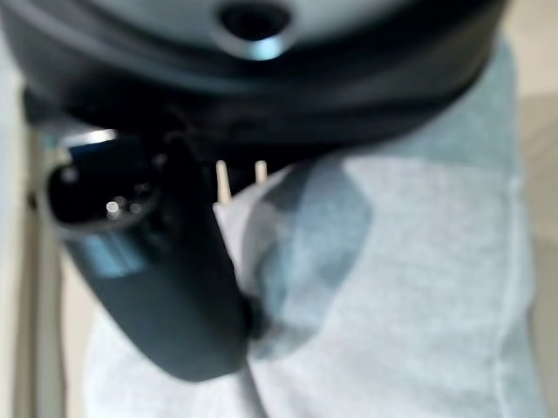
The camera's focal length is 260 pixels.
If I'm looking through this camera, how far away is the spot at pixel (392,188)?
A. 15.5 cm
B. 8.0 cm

B. 8.0 cm

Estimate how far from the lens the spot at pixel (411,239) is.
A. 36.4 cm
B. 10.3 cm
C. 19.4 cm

B. 10.3 cm

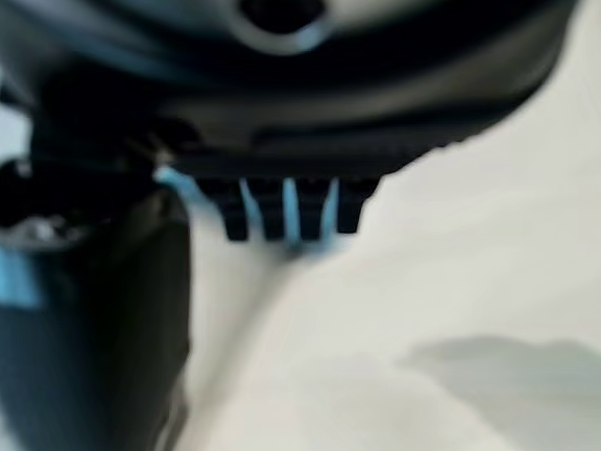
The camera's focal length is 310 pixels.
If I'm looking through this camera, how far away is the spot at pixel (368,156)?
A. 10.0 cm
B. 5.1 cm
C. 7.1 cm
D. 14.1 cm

C. 7.1 cm

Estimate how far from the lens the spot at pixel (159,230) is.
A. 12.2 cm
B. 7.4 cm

B. 7.4 cm

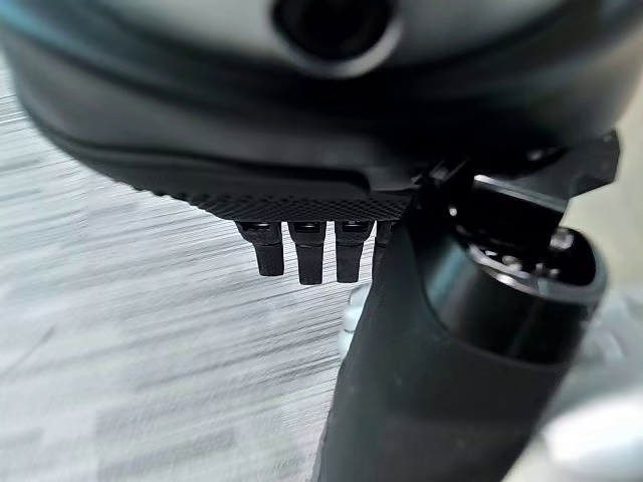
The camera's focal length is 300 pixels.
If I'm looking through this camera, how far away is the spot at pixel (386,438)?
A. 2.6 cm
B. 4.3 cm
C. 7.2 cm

C. 7.2 cm

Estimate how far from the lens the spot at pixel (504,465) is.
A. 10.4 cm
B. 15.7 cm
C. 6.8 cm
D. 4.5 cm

C. 6.8 cm

